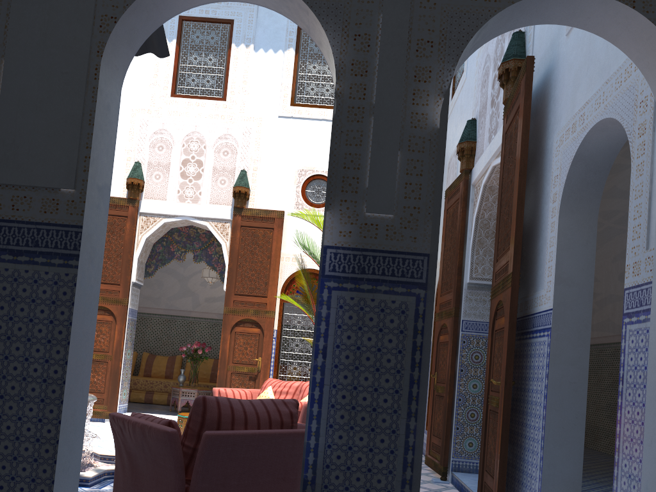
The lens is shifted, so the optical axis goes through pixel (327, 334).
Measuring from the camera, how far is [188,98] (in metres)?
6.46

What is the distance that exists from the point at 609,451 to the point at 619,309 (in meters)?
1.69

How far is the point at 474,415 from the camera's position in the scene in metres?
4.44

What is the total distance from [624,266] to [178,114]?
549 cm

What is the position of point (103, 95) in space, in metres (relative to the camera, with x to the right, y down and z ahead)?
(-0.63, -0.67, 1.57)

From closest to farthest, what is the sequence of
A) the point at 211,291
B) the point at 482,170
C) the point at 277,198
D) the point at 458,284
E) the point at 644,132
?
the point at 644,132 → the point at 482,170 → the point at 458,284 → the point at 277,198 → the point at 211,291

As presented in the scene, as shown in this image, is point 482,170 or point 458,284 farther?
point 458,284

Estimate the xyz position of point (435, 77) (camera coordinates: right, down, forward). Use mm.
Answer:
(322, -767, 1675)

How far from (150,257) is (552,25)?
500cm

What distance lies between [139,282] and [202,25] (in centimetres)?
378

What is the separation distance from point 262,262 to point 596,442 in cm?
463

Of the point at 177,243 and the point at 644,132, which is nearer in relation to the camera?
the point at 644,132

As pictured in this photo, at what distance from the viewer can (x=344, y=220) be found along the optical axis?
1655 mm

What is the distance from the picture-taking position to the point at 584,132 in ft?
7.83

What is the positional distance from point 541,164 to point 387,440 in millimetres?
2010

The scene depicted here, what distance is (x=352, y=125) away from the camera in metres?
1.67

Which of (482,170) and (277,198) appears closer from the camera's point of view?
(482,170)

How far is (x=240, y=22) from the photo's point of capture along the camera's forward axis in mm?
6492

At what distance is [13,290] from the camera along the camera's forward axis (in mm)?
1663

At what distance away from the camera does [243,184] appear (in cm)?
627

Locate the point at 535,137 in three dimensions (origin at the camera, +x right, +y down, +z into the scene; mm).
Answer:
(1133, -1078, 3067)

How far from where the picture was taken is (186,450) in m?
2.31

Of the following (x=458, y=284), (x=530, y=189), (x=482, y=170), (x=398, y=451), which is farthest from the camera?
(x=458, y=284)
